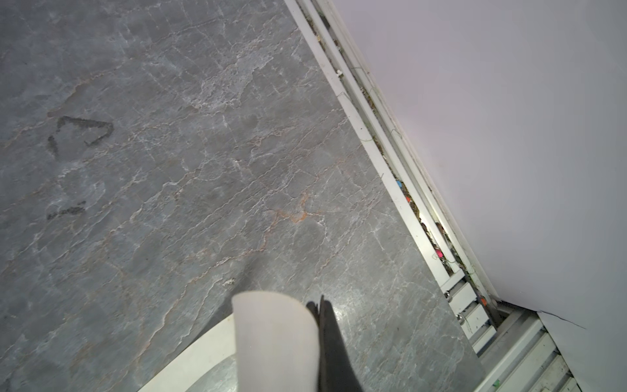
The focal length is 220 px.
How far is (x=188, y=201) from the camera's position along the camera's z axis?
8.02 inches

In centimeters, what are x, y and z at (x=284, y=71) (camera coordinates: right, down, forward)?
(-3.5, -11.9, 24.0)

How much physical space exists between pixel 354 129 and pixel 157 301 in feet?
0.830

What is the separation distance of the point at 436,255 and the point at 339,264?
13.1 cm

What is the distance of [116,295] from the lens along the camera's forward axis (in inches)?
7.22

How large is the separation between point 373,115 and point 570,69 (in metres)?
0.163

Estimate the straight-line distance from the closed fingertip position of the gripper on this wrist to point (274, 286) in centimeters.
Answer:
12.7

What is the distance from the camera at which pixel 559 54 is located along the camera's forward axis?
0.152 meters

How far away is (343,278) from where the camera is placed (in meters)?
0.225

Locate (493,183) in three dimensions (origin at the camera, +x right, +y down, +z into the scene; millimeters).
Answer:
(190, -5, 238)

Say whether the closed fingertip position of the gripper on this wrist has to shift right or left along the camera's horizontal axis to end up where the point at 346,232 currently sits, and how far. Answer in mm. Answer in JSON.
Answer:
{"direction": "right", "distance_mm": 32}

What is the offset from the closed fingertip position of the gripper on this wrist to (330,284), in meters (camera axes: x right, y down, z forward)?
(0.015, 0.039, 0.127)

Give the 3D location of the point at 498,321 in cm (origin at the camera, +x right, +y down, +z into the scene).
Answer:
(24.8, 17.0, 30.1)

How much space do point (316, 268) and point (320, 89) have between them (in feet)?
0.589

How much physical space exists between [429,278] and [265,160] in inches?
8.51

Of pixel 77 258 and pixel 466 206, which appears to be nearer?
pixel 77 258

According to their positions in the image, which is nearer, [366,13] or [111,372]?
[111,372]

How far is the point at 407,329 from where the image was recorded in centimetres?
23.3

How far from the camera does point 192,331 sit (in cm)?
19.1

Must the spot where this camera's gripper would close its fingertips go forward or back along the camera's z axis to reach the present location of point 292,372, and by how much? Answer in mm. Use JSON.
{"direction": "back", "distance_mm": 35}

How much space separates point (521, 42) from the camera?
0.544 feet

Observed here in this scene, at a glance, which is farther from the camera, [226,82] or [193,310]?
[226,82]

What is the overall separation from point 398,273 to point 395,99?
0.660 ft

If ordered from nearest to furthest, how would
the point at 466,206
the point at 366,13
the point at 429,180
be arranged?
the point at 366,13 < the point at 466,206 < the point at 429,180

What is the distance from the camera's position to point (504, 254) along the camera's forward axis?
10.62 inches

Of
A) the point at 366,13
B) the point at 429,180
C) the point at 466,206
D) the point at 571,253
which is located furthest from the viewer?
the point at 429,180

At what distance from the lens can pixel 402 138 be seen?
311 millimetres
